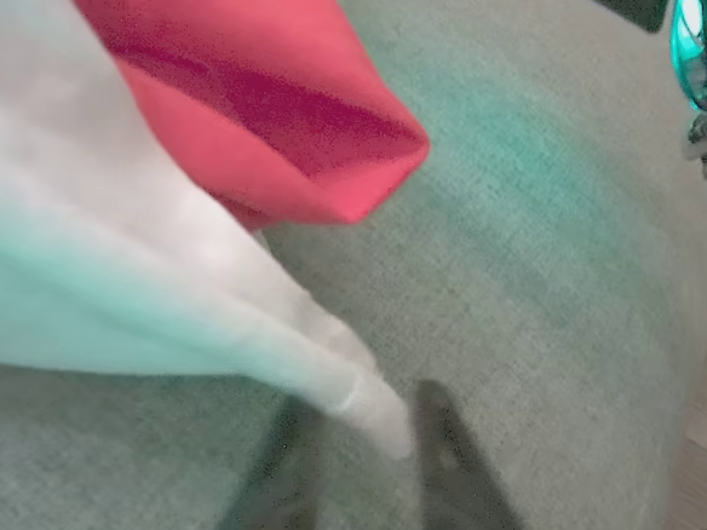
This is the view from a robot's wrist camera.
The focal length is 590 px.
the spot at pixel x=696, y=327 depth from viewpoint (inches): 8.5
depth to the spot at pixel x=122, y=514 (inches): 4.0
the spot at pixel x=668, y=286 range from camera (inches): 8.7
